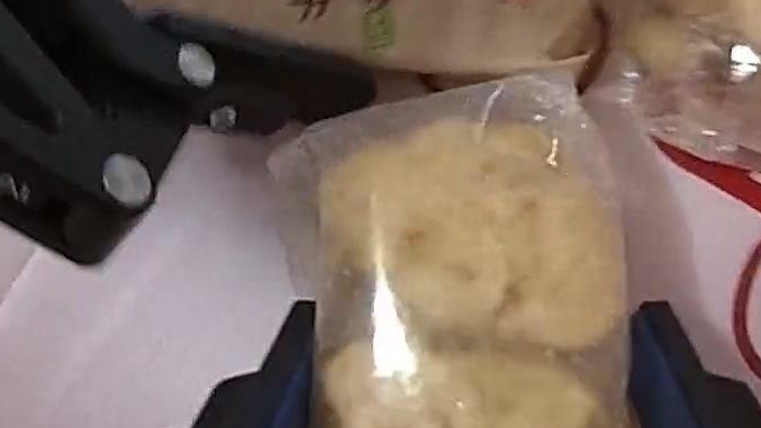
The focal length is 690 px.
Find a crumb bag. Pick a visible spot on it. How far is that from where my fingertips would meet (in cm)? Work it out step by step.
Where the fingertips would meet: pixel (486, 326), depth ≈ 12.9 cm
Crumb bag: pixel (450, 228), depth ≈ 10.8 cm
Ahead = object depth - fingertip depth = 10.8 - 12.9 = -2.1 cm
Right of the fingertips ≈ -0.6 cm
Down from the fingertips ≈ -2.2 cm
Distance = √(ahead² + right² + down²) = √((-2.1)² + (-0.6)² + (-2.2)²) = 3.1 cm
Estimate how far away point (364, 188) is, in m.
0.115
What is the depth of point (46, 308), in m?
0.143
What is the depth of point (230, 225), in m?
0.146
